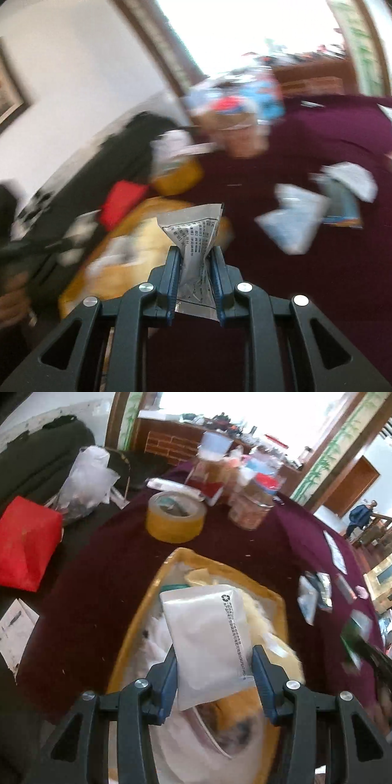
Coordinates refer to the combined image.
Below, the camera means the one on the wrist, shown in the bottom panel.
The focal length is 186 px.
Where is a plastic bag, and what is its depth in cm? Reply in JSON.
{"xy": [84, 479], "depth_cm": 50.4}
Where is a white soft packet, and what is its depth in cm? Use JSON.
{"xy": [207, 633], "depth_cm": 11.1}
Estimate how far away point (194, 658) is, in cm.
10.7
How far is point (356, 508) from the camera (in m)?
2.228
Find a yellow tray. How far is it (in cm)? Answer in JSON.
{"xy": [219, 570], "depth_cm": 27.2}
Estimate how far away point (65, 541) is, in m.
0.553
